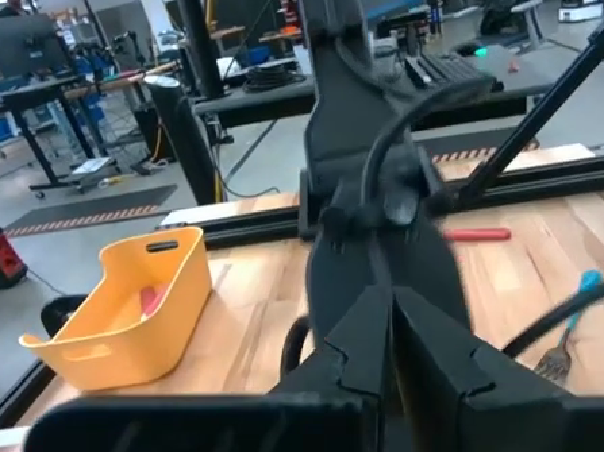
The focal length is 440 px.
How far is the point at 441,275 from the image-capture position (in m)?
0.162

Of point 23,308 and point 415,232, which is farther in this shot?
point 23,308

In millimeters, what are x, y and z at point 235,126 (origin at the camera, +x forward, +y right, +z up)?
(1041, -151, 233)

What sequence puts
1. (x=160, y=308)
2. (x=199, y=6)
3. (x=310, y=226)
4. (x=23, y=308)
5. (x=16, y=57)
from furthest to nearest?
(x=16, y=57), (x=23, y=308), (x=199, y=6), (x=160, y=308), (x=310, y=226)

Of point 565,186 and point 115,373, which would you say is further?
point 565,186

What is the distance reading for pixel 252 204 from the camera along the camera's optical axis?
2.644 ft

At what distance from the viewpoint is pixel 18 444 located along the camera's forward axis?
33.9 cm

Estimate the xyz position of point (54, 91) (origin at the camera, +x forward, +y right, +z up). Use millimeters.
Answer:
(3999, -2115, 1165)

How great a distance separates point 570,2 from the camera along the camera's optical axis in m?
5.089

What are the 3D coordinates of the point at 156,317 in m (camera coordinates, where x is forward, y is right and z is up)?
(0.433, -0.137, -0.088)

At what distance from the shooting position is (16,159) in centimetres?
536.0

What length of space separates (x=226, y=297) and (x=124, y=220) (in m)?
2.981

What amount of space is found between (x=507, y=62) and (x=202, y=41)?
733 mm

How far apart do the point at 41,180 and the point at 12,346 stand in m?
2.963

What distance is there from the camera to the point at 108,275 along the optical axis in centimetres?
58.7

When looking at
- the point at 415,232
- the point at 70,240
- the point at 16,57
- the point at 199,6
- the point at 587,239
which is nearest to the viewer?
the point at 415,232

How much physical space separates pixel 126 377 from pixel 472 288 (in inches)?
14.37

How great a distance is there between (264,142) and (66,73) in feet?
5.888

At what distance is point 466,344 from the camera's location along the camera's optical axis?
0.230ft

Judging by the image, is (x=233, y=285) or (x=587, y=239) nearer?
(x=587, y=239)

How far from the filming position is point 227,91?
1.081 meters

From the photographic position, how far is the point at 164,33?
199.05 inches

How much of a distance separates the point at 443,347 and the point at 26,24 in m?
4.604
